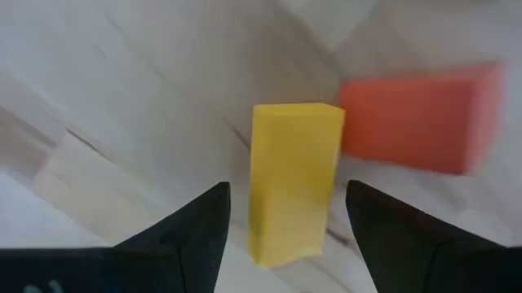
Input: Need to align with the red block: what's my horizontal and vertical correction?
A) right 4.0 centimetres; up 3.6 centimetres B) left 4.0 centimetres; up 3.6 centimetres C) right 4.0 centimetres; down 3.6 centimetres D) left 4.0 centimetres; down 3.6 centimetres
Output: A) right 4.0 centimetres; up 3.6 centimetres
Input: Is the yellow bar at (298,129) at a distance of less than 4.9 centimetres from the tips of the gripper fingers?
A) Yes B) No
Output: A) Yes
Input: Depth estimate for the red block, please.
A) 22.9 centimetres B) 11.6 centimetres C) 8.3 centimetres D) 16.3 centimetres
Output: C) 8.3 centimetres
